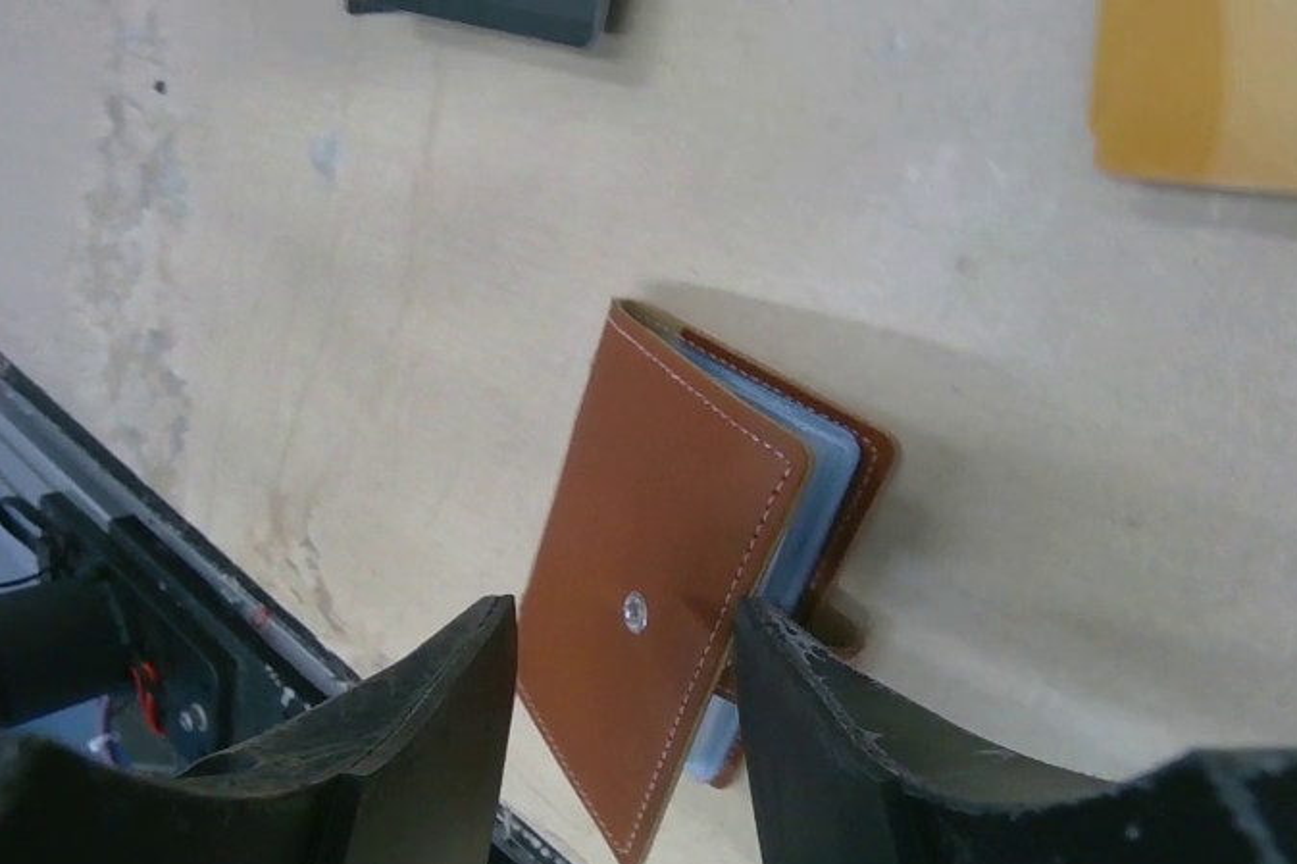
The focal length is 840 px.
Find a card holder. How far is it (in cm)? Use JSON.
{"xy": [686, 472], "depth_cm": 16.6}
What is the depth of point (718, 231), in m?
0.189
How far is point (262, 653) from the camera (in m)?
0.360
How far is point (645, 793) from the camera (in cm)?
17.5
